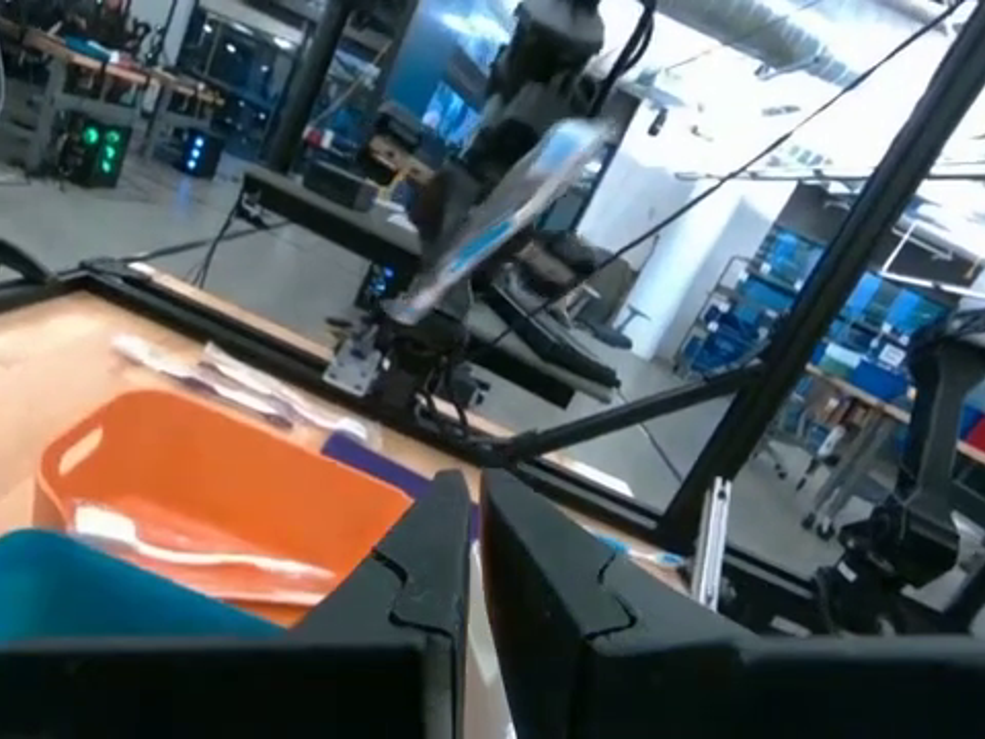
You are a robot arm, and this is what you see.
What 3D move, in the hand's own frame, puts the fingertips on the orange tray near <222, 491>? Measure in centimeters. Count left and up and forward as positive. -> (12.9, -15.9, 27.8)
